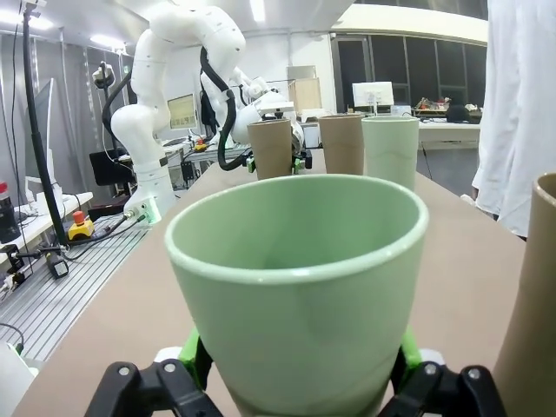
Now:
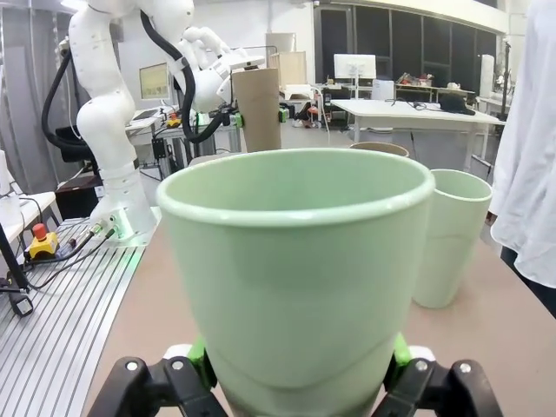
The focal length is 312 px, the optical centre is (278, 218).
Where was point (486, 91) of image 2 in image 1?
hidden
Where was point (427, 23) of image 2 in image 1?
[441, 47]
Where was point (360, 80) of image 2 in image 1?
[379, 107]
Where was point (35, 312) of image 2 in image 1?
[69, 275]
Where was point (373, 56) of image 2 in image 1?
[389, 83]
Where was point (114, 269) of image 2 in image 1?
[142, 246]
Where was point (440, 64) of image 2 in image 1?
[457, 87]
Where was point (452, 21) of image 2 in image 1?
[463, 42]
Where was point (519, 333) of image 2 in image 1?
[475, 240]
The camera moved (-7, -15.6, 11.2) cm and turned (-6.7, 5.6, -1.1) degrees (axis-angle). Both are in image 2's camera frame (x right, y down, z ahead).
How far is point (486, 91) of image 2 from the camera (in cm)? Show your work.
In image 1: hidden, so can't triangulate
Depth by eye ≈ 455.7 cm
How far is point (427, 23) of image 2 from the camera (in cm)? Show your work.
In image 1: (441, 47)
Lens distortion: too large to triangulate
Depth by eye ≈ 473.6 cm
